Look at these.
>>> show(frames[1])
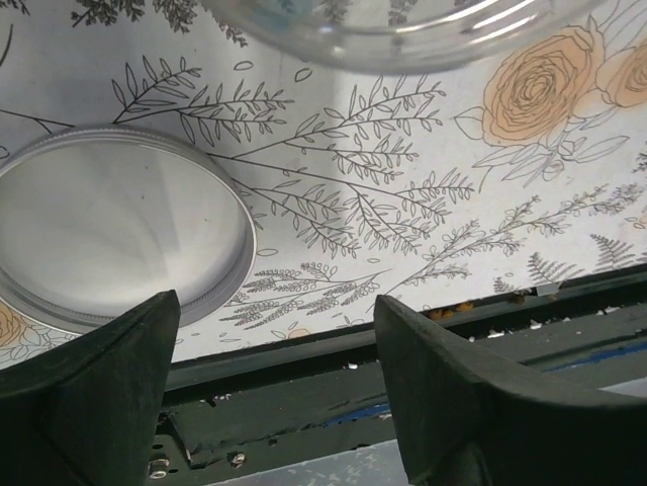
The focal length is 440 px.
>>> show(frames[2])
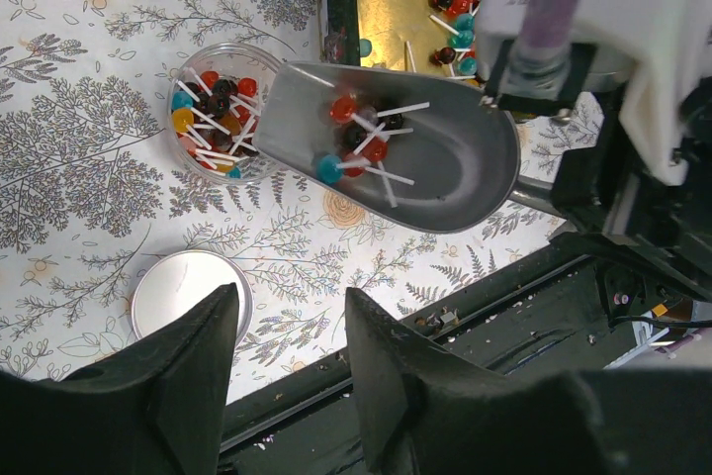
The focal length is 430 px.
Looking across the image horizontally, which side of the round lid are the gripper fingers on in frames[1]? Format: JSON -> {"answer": "right"}
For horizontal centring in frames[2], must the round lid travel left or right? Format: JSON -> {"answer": "right"}
